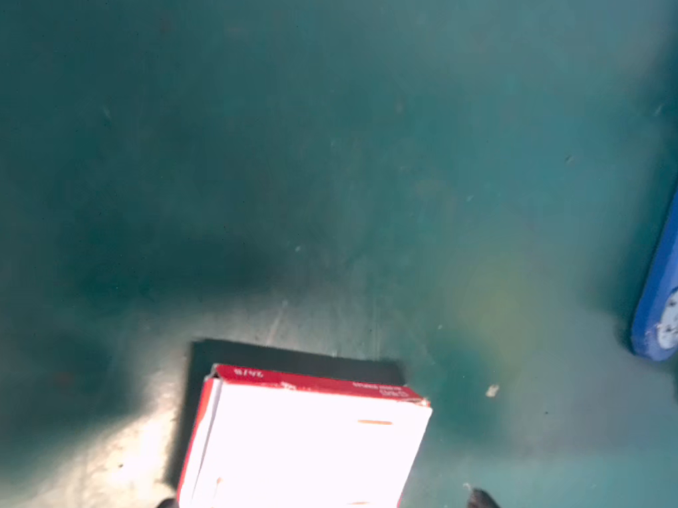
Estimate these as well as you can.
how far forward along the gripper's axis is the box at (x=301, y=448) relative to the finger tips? 2.5 cm.
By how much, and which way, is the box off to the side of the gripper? Left by 0.5 cm.
